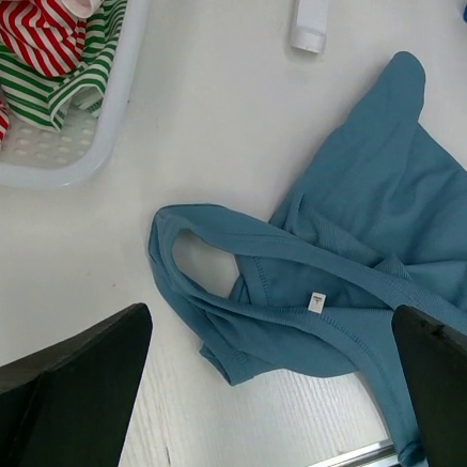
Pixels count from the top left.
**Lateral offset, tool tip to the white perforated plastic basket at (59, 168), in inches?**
About 5.1 inches to the left, I think.

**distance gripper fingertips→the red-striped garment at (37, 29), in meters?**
Something like 0.288 meters.

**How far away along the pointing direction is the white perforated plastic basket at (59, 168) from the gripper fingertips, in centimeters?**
About 11.6 centimeters along the axis.

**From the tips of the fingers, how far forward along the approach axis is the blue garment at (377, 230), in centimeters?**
Looks like 17.8 centimeters.

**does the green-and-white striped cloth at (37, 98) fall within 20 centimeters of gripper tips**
no

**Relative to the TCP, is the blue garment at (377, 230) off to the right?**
yes

